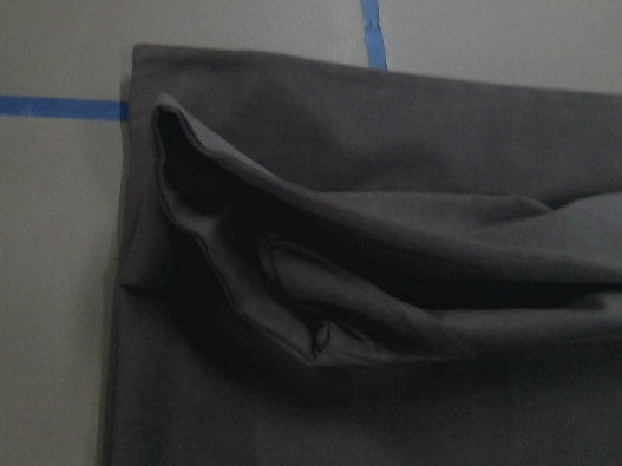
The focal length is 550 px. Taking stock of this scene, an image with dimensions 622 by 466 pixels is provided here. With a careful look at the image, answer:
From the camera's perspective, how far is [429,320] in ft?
0.828

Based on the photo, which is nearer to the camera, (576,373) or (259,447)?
(259,447)

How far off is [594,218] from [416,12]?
0.512 feet

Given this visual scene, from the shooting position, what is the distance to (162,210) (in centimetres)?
24.5

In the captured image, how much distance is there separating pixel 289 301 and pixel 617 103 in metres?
0.250

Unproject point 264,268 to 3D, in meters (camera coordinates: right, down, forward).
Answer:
(-0.021, 0.016, 0.246)

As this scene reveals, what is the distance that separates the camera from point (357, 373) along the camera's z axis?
24.8 cm

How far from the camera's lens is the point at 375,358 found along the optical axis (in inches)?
9.87

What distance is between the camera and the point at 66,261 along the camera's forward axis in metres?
0.232

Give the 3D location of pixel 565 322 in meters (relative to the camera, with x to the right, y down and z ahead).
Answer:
(0.124, 0.044, 0.273)

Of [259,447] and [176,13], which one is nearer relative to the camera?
[259,447]

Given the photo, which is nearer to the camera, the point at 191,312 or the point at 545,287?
the point at 191,312

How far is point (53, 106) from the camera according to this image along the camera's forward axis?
251 mm

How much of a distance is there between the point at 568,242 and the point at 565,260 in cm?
1.3

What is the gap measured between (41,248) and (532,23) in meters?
0.318

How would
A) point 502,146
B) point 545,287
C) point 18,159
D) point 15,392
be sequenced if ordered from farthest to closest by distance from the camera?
1. point 502,146
2. point 545,287
3. point 18,159
4. point 15,392

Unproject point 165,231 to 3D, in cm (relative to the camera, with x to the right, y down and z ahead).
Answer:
(-6.5, -0.1, 24.3)

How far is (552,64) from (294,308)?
0.233m

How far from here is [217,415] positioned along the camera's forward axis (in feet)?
0.751

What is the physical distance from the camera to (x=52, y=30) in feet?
0.864

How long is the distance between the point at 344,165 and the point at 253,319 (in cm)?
9.2

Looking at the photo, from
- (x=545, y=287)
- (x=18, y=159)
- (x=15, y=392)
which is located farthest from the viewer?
(x=545, y=287)

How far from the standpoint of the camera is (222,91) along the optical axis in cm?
27.6
